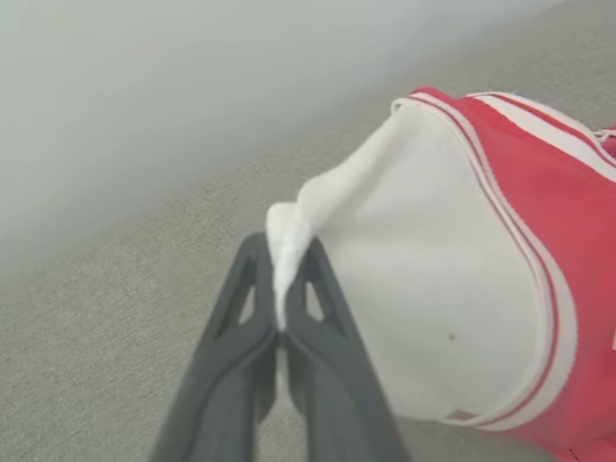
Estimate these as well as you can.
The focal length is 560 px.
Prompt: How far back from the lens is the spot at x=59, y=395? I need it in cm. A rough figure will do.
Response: 31 cm from the camera.

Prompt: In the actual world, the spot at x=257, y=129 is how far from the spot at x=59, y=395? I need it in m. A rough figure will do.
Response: Around 0.38 m, point to point.

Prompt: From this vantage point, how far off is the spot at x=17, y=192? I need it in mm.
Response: Approximately 526 mm.

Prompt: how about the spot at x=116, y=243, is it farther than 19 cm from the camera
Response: yes

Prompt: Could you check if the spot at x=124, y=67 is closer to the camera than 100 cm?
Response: yes

